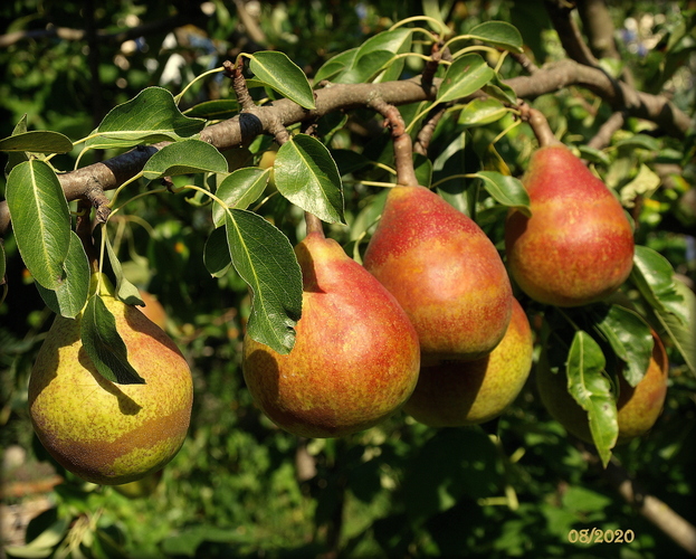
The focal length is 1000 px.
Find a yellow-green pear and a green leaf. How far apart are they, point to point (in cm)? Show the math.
Yellow-green pear: pixel (110, 407), depth ≈ 38.5 cm
Green leaf: pixel (266, 277), depth ≈ 38.0 cm
Difference in the image plane ≈ 7.9 cm
Depth difference = 38.5 - 38.0 = 0.5 cm
Straight-line distance = sqrt(difference in the image plane^2 + depth difference^2) = sqrt(7.9^2 + 0.5^2) = 7.9 cm
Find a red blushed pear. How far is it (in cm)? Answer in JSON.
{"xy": [336, 350], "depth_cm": 38.7}
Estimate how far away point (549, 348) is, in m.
0.54
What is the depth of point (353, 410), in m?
0.39
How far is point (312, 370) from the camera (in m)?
0.39
